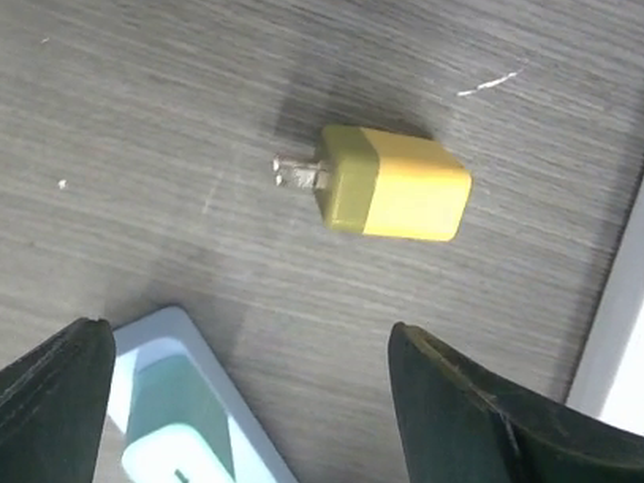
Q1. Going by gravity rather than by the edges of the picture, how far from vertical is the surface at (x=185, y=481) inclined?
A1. Around 86°

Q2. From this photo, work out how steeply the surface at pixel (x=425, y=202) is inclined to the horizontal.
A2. Around 3°

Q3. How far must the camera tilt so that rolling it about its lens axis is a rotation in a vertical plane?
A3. Around 64°

